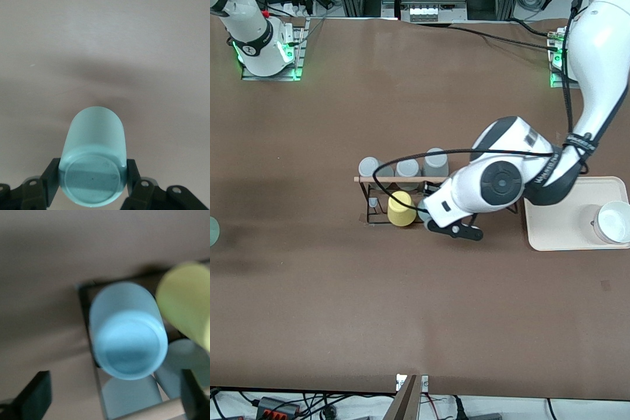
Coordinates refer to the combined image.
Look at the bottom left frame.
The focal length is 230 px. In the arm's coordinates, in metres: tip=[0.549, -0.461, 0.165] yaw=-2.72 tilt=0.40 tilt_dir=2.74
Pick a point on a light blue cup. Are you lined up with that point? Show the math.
Light blue cup: at (128, 334)
Where the gripper would land: (110, 357)
Error right in the picture ≈ 0.015 m
Error up in the picture ≈ 0.019 m
Picture right, in the arm's axes = (cos(yaw), sin(yaw)) = (cos(-2.72), sin(-2.72)) = (-0.912, -0.409)
Picture up, in the arm's axes = (-sin(yaw), cos(yaw)) = (0.409, -0.912)
Move = error right · picture right + error up · picture up = 0.015 · (-0.912, -0.409) + 0.019 · (0.409, -0.912) = (-0.006, -0.023) m
Target = tip + move = (0.549, -0.461) + (-0.006, -0.023) = (0.543, -0.484) m
Length of the move = √((-0.006)² + (-0.023)²) = 0.024 m
Lined up (within 0.02 m)? 0.024 ≥ 0.02, so no
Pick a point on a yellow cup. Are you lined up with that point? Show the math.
Yellow cup: at (209, 310)
Where the gripper would land: (110, 357)
Error right in the picture ≈ 0.086 m
Error up in the picture ≈ 0.028 m
Picture right, in the arm's axes = (cos(yaw), sin(yaw)) = (cos(-2.72), sin(-2.72)) = (-0.912, -0.409)
Picture up, in the arm's axes = (-sin(yaw), cos(yaw)) = (0.409, -0.912)
Move = error right · picture right + error up · picture up = 0.086 · (-0.912, -0.409) + 0.028 · (0.409, -0.912) = (-0.067, -0.061) m
Target = tip + move = (0.549, -0.461) + (-0.067, -0.061) = (0.482, -0.522) m
Length of the move = √((-0.067)² + (-0.061)²) = 0.091 m
Lined up (within 0.02 m)? 0.091 ≥ 0.02, so no
